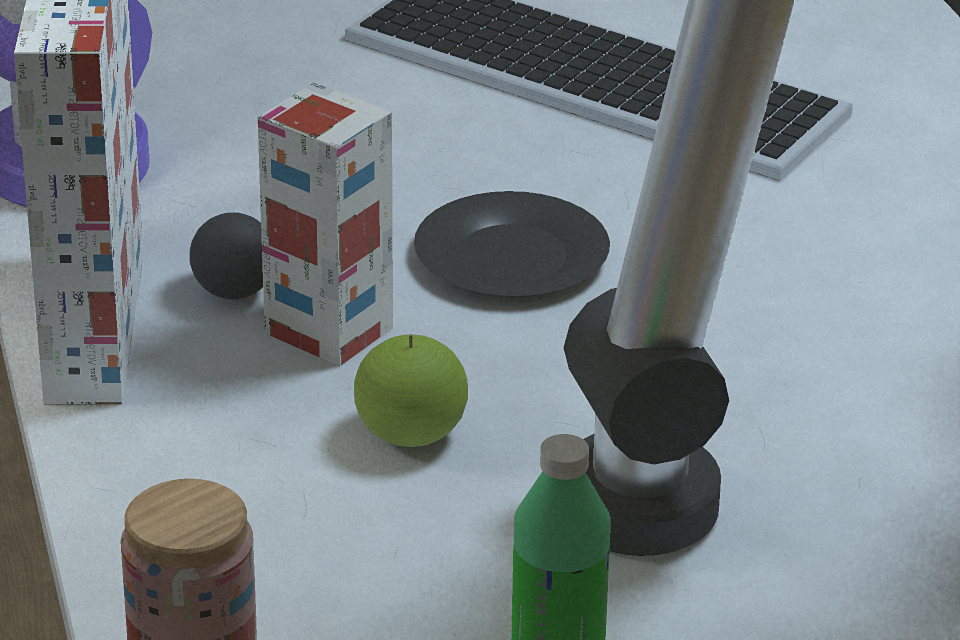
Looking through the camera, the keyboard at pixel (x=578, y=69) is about 2.6 metres away.
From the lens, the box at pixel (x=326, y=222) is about 2.2 metres away.
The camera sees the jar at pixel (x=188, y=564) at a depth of 1.8 metres.
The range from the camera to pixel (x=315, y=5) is 2.7 metres.
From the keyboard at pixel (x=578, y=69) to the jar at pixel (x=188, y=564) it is 0.9 metres.
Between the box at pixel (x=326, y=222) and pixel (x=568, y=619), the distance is 0.4 metres.
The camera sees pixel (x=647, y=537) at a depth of 2.1 metres.
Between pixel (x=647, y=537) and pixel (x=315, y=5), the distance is 0.8 metres.
